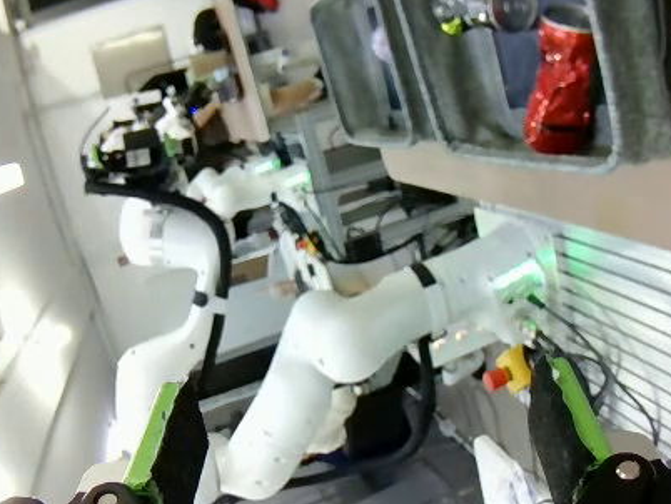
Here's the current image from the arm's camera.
Depth-wise, which is further back, the surface at x=356, y=307 or the surface at x=645, y=319? -> the surface at x=356, y=307
How far back from the lens is the surface at x=605, y=294? -> 31.2 inches
In this picture, how far from the camera is the surface at x=172, y=7? -> 221.7 inches
